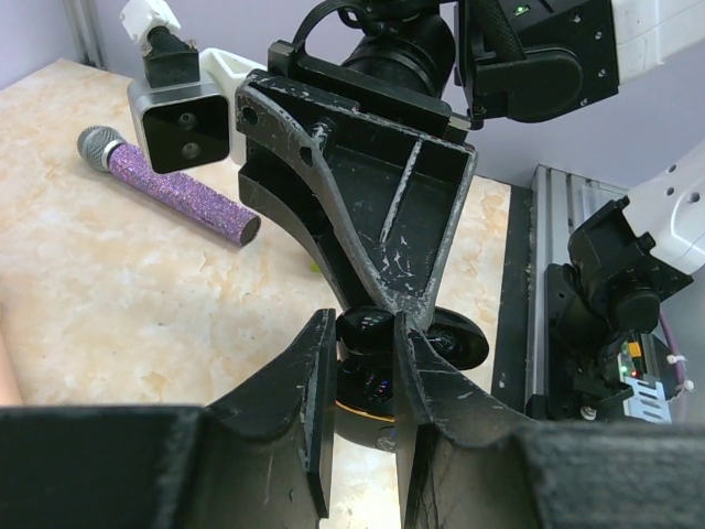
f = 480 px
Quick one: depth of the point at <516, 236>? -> 0.596 metres
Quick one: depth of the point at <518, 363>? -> 0.468 metres
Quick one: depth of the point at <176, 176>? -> 0.521 metres
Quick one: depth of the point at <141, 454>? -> 0.033 metres
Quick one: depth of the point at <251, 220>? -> 0.499 metres
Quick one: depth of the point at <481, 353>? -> 0.165 metres
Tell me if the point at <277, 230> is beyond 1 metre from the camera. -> no
